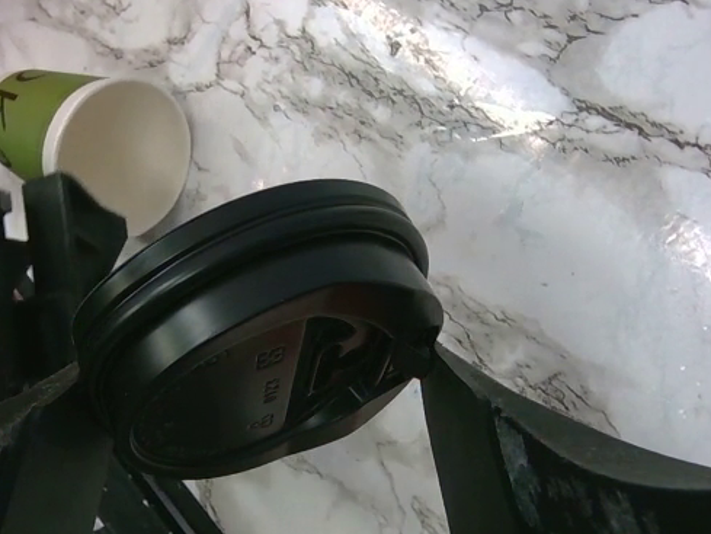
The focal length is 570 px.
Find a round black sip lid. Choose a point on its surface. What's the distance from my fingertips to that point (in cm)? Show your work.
Where the fingertips would meet: at (271, 361), depth ≈ 14.9 cm
Round black sip lid: at (263, 329), depth ≈ 10.0 cm
Forward = object depth - fingertip depth = 10.0 - 14.9 = -4.9 cm
Right of the fingertips ≈ 0.1 cm
Down from the fingertips ≈ -1.2 cm
Straight-line distance = sqrt(forward^2 + right^2 + down^2) = sqrt((-4.9)^2 + 0.1^2 + (-1.2)^2) = 5.0 cm
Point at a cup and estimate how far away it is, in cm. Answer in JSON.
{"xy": [114, 133], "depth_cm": 30.4}
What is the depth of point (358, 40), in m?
0.29
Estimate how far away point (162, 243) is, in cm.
10.0
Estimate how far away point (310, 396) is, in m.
0.14
